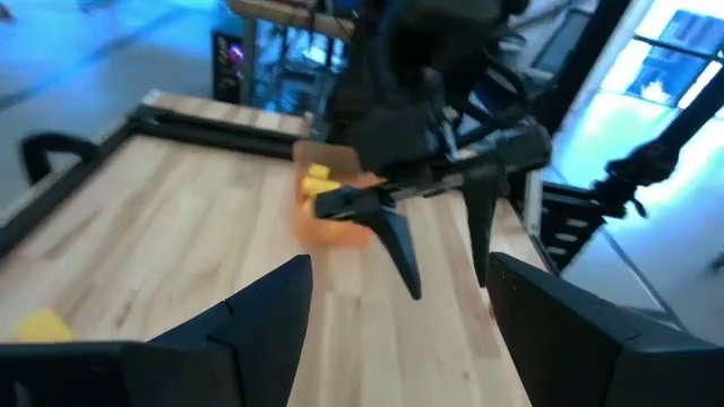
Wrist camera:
Prompt: In the gripper's own frame, what's the up/down move from the current aim to the yellow block at pixel (43,328)? (Unit: m)
Response: Offset is 0.165 meters down.

Prompt: 0.08 meters forward along the gripper axis — would that still leave it short of the yellow block at pixel (43,328)? Reply YES or NO.
Response: YES.

Prompt: The yellow block at pixel (43,328), left of the hand or right of it?
Response: My answer: left.

